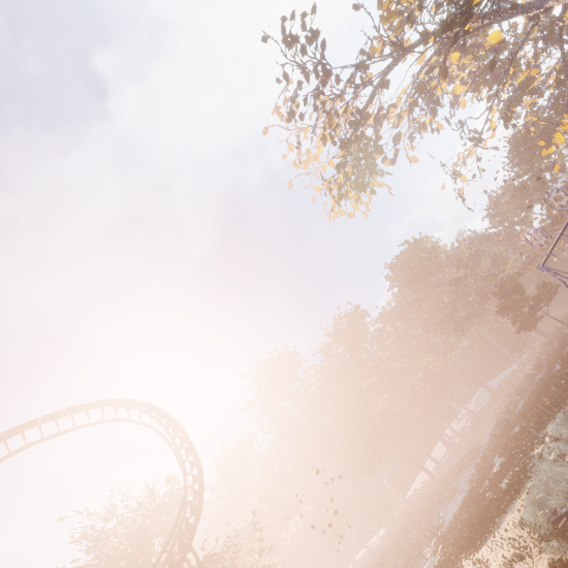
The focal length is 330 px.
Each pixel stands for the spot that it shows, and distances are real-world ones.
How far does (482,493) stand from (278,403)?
49.7m

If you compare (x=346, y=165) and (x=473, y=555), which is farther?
(x=346, y=165)

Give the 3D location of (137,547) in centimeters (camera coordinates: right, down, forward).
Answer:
(-971, 1769, 2336)

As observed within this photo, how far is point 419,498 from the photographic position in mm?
66829

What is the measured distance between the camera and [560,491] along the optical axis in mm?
15009

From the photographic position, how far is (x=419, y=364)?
66.8 m

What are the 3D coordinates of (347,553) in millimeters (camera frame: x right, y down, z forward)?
(14875, 61342, 76981)

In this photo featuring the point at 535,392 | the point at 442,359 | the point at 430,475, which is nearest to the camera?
the point at 535,392

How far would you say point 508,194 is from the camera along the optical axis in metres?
54.3

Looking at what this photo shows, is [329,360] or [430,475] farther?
[329,360]

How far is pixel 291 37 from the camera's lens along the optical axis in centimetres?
1767

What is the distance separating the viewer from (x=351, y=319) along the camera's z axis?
77836 millimetres

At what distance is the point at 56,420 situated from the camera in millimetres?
22815

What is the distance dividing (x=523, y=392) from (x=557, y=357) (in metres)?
8.65

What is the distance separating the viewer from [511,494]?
1788 cm

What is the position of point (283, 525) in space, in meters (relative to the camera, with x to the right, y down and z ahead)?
(0.17, 38.07, 53.70)

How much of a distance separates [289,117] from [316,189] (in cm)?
561

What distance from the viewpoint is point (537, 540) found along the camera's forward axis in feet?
42.4

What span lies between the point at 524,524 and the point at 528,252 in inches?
2235

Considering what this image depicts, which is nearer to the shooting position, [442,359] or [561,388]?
[561,388]

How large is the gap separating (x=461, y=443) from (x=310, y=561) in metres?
40.7

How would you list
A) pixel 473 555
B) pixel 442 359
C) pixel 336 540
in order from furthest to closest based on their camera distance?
pixel 442 359 → pixel 336 540 → pixel 473 555

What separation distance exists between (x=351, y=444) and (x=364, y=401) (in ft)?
25.4
